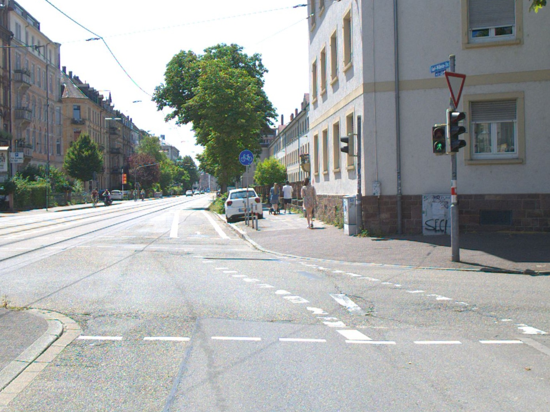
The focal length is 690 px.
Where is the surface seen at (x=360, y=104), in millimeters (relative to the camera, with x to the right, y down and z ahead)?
(2481, -2820, 19930)

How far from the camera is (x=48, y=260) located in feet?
47.1

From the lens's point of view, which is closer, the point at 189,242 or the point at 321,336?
the point at 321,336

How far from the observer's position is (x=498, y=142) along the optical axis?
18823 mm

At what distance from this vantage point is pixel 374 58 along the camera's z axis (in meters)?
19.3

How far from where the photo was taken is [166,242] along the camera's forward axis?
1990 cm

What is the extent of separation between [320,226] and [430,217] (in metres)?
5.80

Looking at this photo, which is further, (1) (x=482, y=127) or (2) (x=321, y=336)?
(1) (x=482, y=127)

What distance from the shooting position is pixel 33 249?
1781 centimetres

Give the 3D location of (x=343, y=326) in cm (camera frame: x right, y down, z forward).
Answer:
(78, 131, 791)

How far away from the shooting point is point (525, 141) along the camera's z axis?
18.3 m

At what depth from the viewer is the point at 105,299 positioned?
30.3 feet

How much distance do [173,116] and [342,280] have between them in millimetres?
50043

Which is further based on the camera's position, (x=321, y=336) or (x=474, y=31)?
(x=474, y=31)

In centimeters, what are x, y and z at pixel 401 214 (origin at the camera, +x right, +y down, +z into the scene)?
(351, 22, 1924)

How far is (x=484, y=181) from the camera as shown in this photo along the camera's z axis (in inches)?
736

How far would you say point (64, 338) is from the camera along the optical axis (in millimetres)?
6863

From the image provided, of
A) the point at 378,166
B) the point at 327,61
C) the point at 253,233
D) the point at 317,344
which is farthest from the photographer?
the point at 327,61

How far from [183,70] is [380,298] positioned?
1907 inches

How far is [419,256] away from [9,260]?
8.98 metres

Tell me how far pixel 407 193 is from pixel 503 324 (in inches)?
449

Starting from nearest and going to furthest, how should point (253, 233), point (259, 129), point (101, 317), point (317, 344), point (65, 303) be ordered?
point (317, 344) → point (101, 317) → point (65, 303) → point (253, 233) → point (259, 129)

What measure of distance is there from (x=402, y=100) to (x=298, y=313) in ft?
38.9
